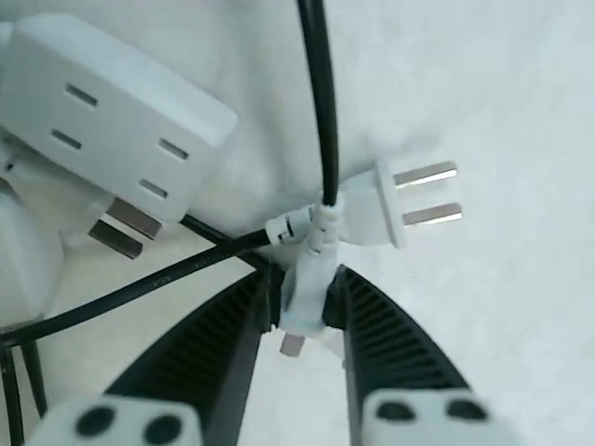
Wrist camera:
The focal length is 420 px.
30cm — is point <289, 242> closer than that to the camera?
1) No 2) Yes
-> 2
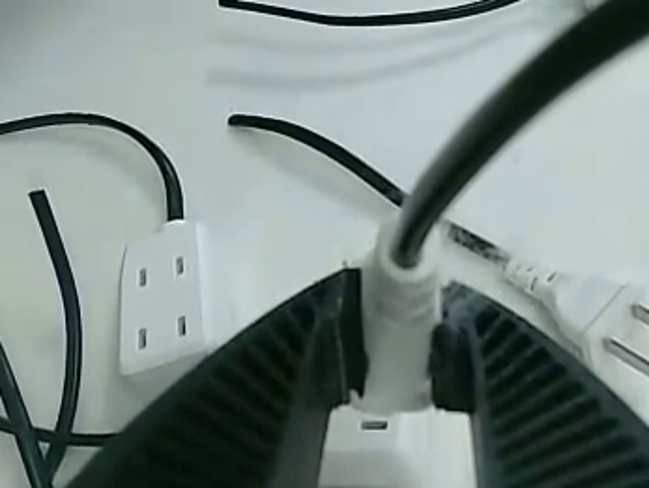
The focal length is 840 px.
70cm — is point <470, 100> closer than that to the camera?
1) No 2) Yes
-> 2
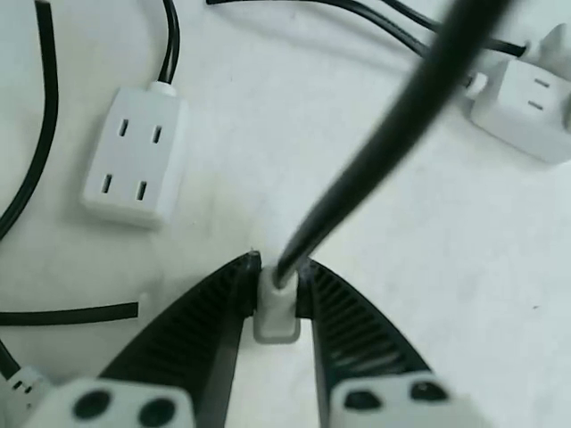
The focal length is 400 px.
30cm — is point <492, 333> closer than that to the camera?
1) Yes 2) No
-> 1
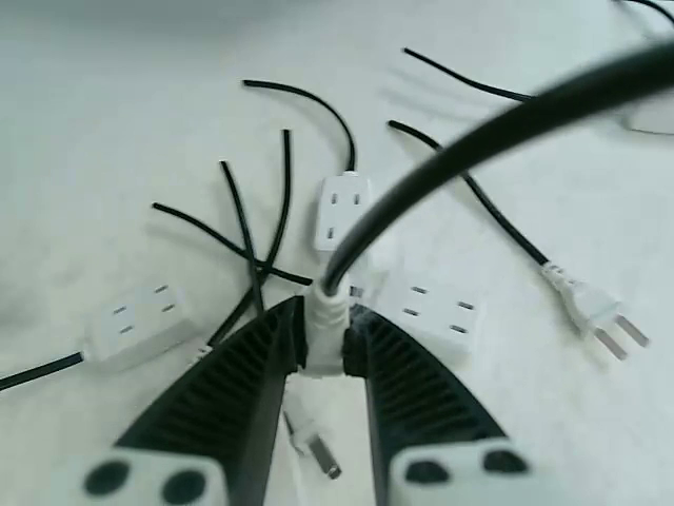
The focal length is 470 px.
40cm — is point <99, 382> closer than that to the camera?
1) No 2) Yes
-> 2
